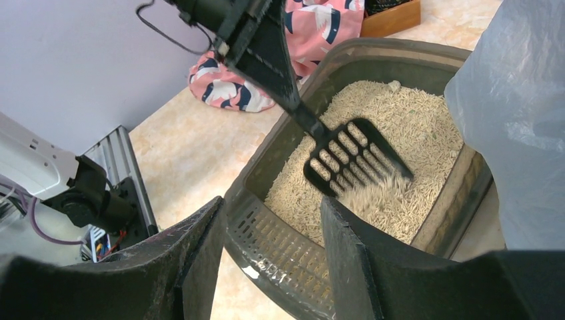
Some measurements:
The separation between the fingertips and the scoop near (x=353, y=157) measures 20.7 cm.
